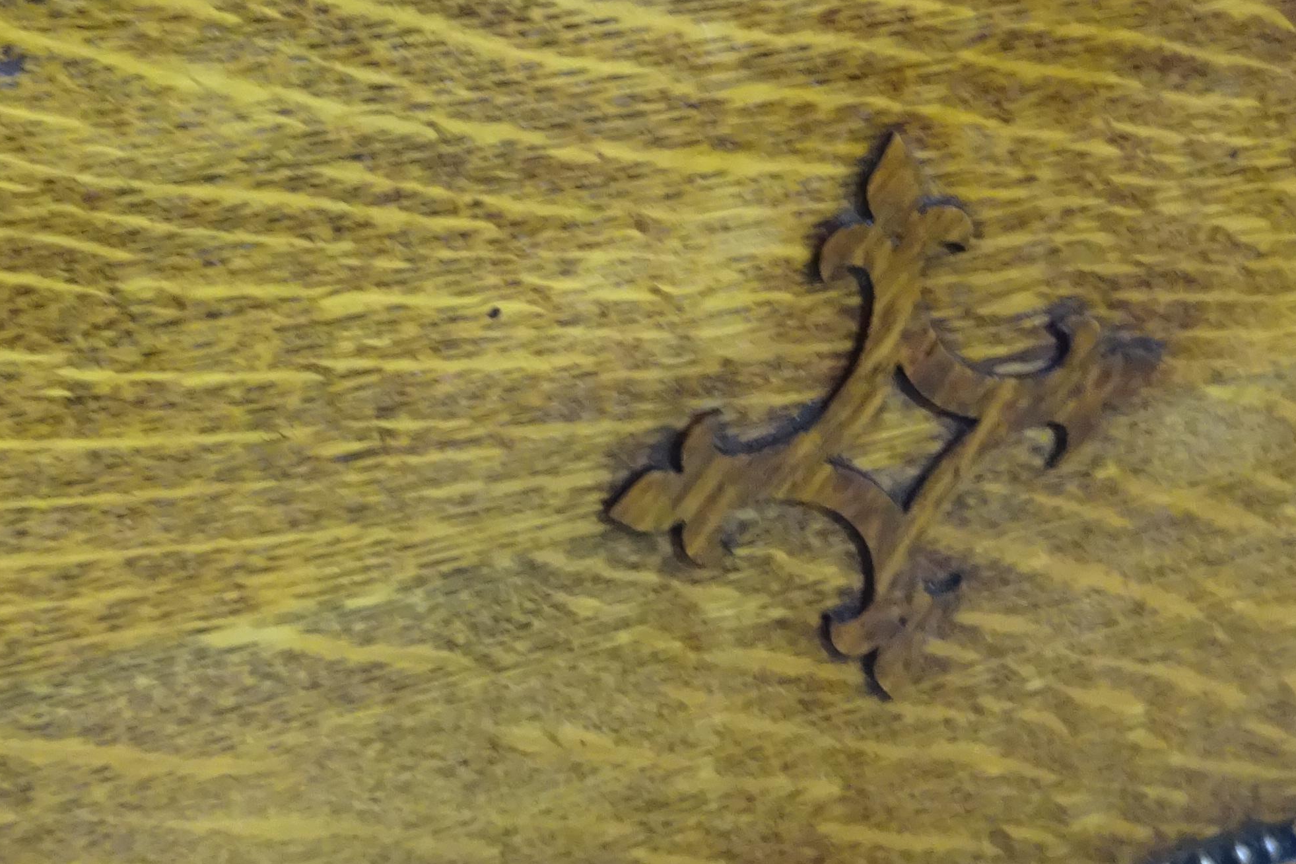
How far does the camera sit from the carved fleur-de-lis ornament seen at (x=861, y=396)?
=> That's 76.0 centimetres.
